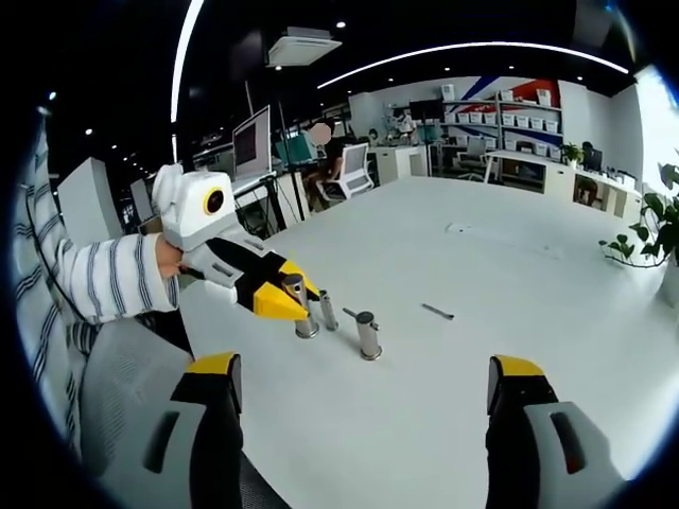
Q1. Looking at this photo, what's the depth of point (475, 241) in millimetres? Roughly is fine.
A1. 450 millimetres.

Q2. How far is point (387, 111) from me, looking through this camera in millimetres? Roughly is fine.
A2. 4888 millimetres.

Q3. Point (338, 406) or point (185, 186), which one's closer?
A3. Point (185, 186).

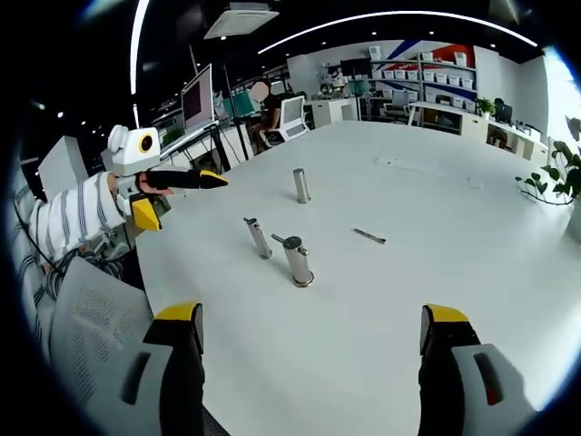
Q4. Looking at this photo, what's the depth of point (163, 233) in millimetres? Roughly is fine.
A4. 384 millimetres.

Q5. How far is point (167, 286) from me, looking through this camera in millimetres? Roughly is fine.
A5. 250 millimetres.

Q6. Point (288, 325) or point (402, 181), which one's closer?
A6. Point (288, 325).

